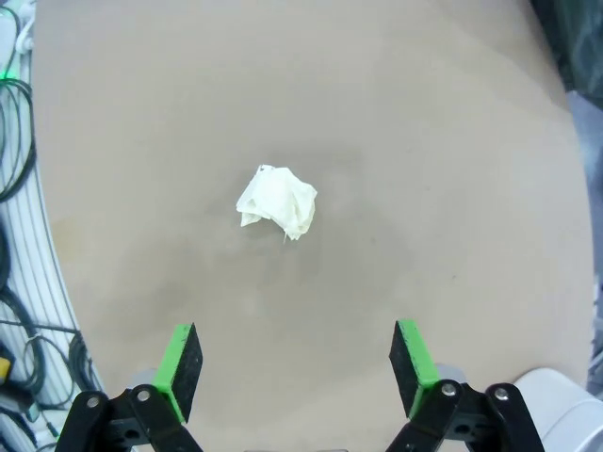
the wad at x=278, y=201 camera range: 267 millimetres.
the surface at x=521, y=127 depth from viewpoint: 289 millimetres.
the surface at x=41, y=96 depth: 277 millimetres.
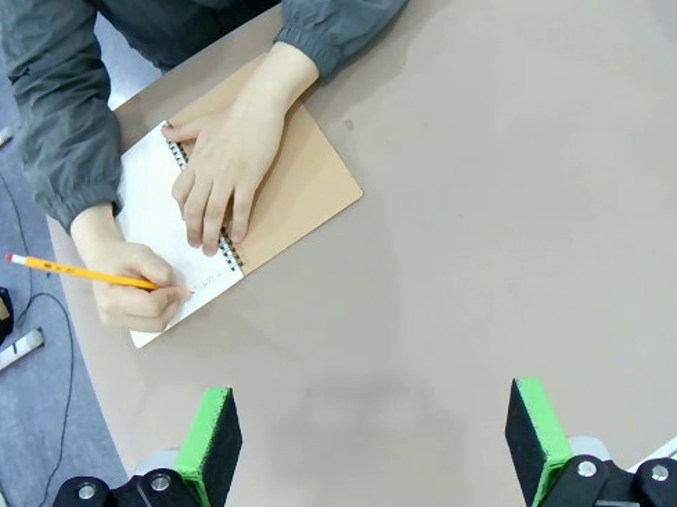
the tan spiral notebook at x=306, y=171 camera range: 476 millimetres.
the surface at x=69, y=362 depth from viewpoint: 1521 millimetres.
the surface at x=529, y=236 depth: 416 millimetres.
